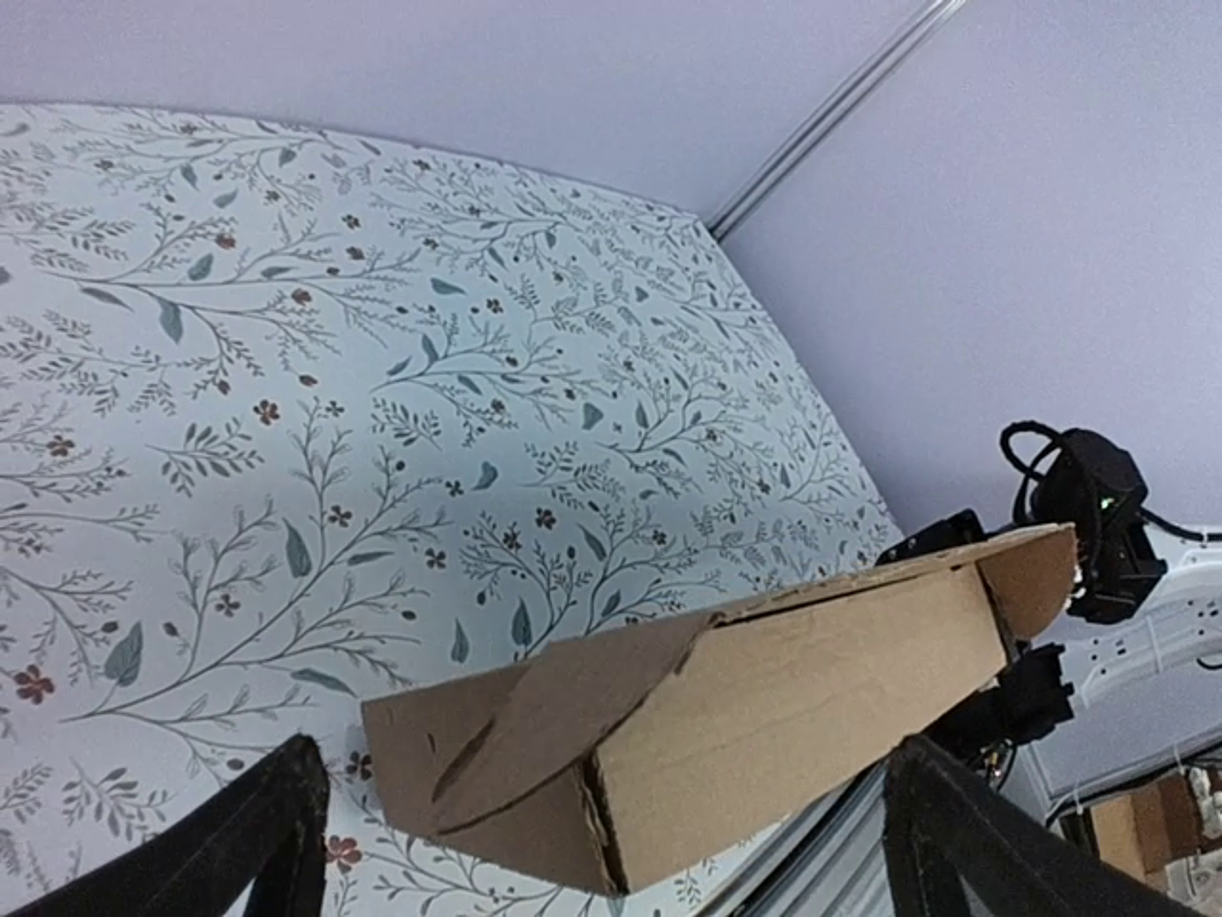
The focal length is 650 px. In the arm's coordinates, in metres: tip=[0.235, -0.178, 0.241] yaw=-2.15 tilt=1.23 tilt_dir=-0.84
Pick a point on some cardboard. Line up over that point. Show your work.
Cardboard: at (600, 765)
Where the gripper would land: (297, 841)
Offset right in the picture ≈ 0.025 m
Offset up in the picture ≈ 0.014 m
Picture right, in the arm's axes = (cos(yaw), sin(yaw)) = (cos(-2.15), sin(-2.15)) = (-0.547, -0.837)
Picture up, in the arm's axes = (-sin(yaw), cos(yaw)) = (0.837, -0.547)
Move = offset right * picture right + offset up * picture up = 0.025 * (-0.547, -0.837) + 0.014 * (0.837, -0.547) = (-0.002, -0.029) m
New position = tip + move = (0.235, -0.178) + (-0.002, -0.029) = (0.233, -0.207) m
Distance to move = sqrt((-0.002)^2 + (-0.029)^2) = 0.029 m
Lined up before the move (within 0.02 m)? 0.029 >= 0.02, so no
